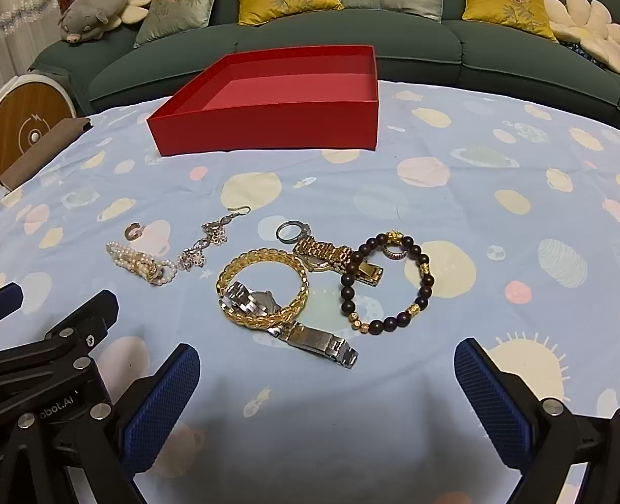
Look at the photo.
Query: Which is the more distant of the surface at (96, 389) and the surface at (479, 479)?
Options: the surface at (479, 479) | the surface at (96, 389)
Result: the surface at (479, 479)
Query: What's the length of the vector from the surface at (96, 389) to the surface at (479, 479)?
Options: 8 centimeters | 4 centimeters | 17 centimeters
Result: 17 centimeters
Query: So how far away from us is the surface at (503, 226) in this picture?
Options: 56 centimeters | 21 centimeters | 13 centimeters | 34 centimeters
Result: 21 centimeters
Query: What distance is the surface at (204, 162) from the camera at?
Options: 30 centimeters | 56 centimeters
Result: 30 centimeters
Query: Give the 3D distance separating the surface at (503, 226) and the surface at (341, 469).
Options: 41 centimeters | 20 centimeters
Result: 20 centimeters
